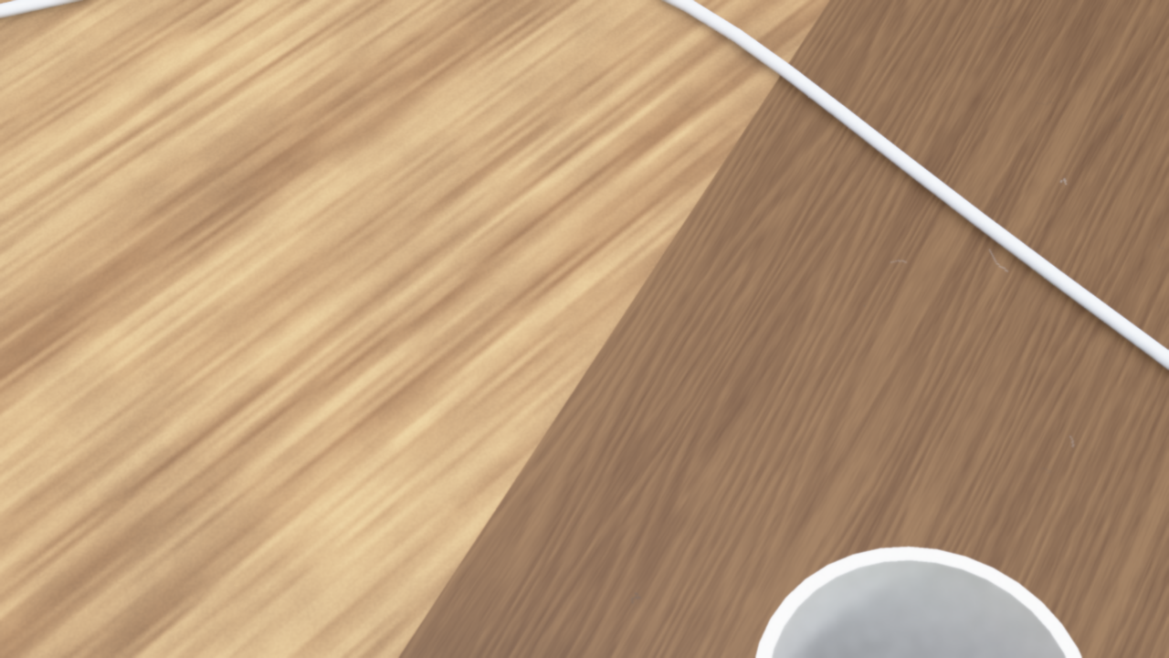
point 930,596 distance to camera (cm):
40.0
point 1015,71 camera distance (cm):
61.2
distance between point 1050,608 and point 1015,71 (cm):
19.9
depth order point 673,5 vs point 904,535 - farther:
point 673,5
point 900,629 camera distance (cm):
41.5
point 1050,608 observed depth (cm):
49.7
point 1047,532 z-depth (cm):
51.1
